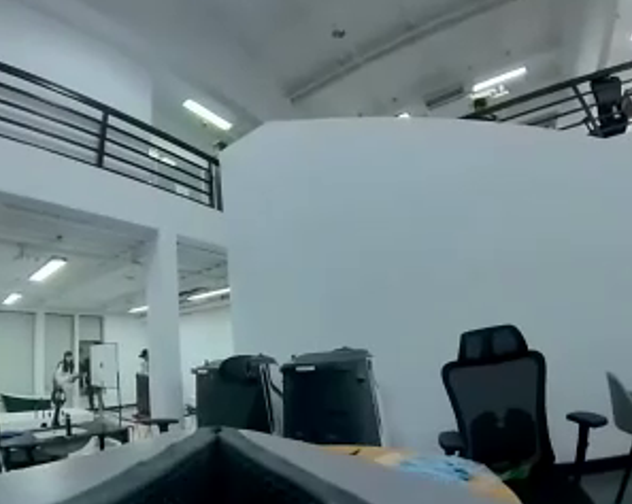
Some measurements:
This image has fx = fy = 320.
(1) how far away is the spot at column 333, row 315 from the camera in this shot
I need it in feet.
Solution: I'd say 8.7 ft.
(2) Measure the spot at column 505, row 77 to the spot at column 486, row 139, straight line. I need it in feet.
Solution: Somewhere around 17.6 ft.
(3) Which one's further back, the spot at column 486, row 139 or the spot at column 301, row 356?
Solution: The more distant is the spot at column 486, row 139.
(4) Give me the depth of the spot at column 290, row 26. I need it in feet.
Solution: That's 15.4 ft.
